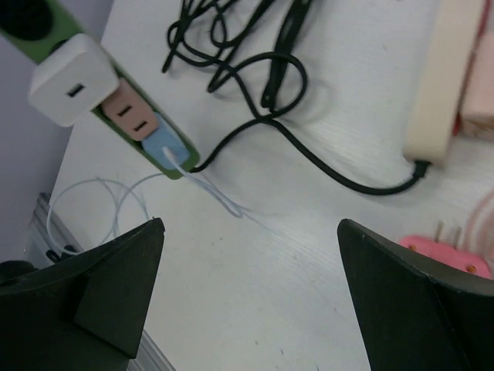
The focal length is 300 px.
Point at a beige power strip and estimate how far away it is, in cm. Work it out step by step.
Pixel: (455, 34)
Edges: (423, 74), (463, 84)
Size in pixels = √((463 - 423)² + (84 - 74)²) = 41 px
Real size ≈ 2.7 cm
Distance from the camera = focal length · real size / size in pixels = 300 · 2.7 / 41 = 19.8 cm
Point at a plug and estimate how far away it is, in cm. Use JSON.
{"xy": [76, 77], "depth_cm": 20.2}
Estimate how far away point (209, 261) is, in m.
0.381
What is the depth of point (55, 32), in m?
0.227
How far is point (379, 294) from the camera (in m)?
0.102
